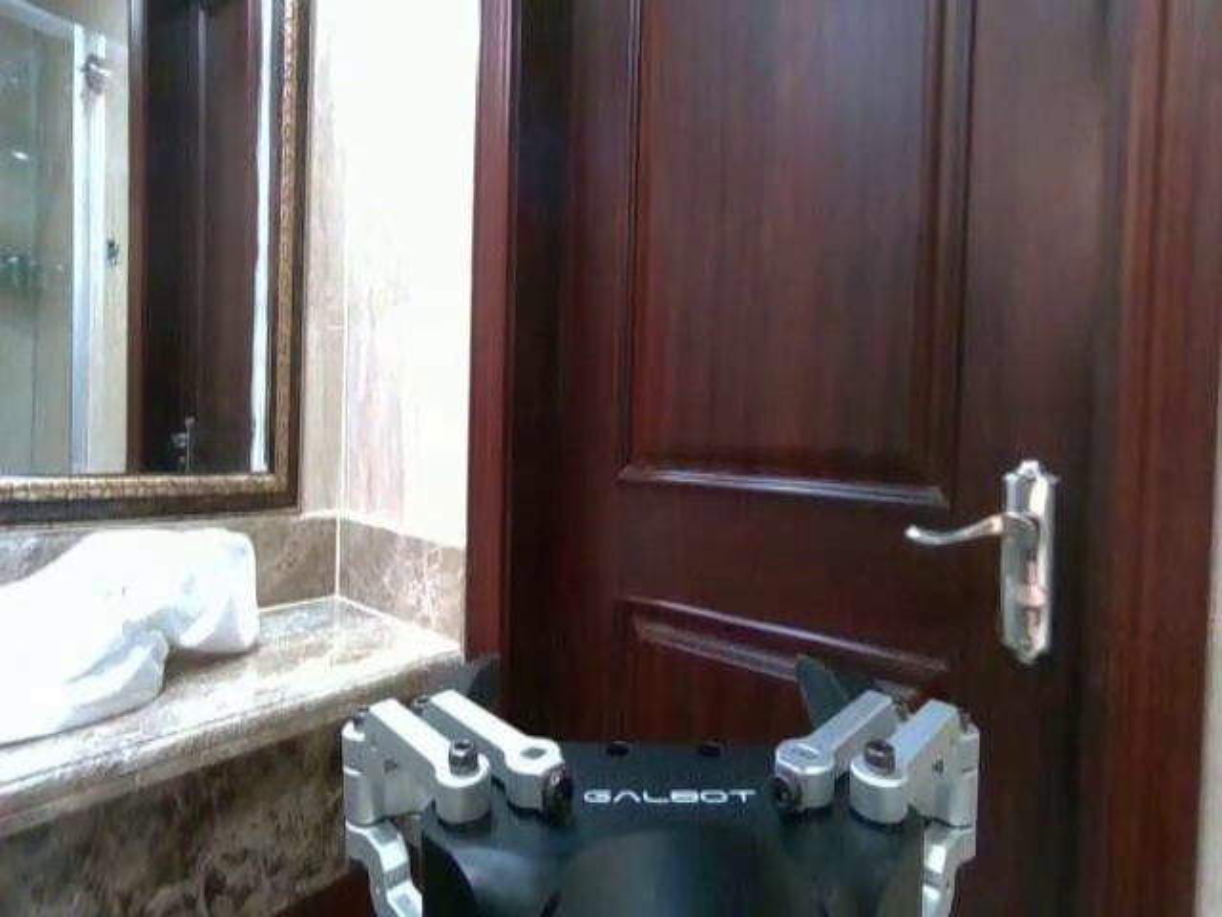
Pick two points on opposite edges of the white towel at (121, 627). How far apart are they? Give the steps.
True span ≈ 20.0 cm
Edge pixels: (95, 536), (143, 703)
Span in pixels = √((143 − 95)² + (703 − 536)²) = 174 px
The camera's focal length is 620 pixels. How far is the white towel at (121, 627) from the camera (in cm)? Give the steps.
Depth = focal length × true span ÷ span in pixels = 620 × 20.0 ÷ 174 = 71.3 cm
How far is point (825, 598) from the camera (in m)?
0.730
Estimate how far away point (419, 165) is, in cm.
105.8
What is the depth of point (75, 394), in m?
2.083
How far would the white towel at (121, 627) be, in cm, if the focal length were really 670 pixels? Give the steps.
Depth = focal length × true span ÷ span in pixels = 670 × 20.0 ÷ 174 = 77.0 cm
